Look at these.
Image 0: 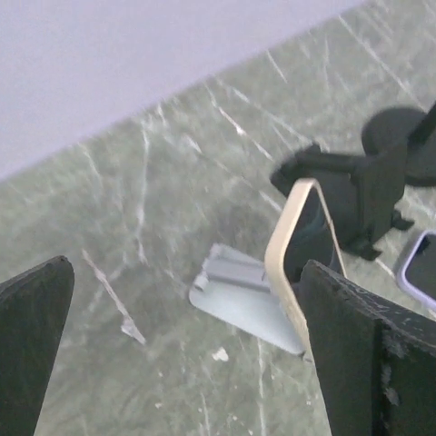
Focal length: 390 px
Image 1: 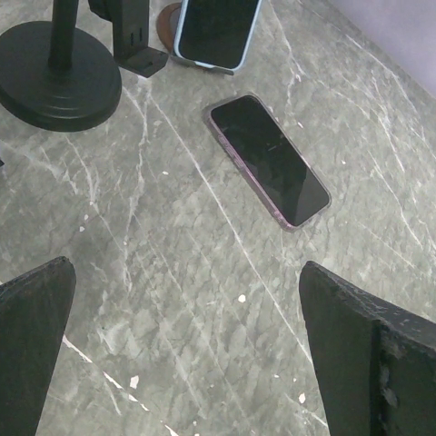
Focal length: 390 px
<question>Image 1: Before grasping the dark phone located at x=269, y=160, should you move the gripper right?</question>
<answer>yep</answer>
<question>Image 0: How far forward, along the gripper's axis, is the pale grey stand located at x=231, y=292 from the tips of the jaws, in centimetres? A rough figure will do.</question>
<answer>9</answer>
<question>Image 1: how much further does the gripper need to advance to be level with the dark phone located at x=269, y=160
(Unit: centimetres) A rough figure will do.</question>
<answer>22</answer>
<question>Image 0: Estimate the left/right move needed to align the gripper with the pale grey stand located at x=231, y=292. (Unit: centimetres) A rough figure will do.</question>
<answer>right: 3</answer>
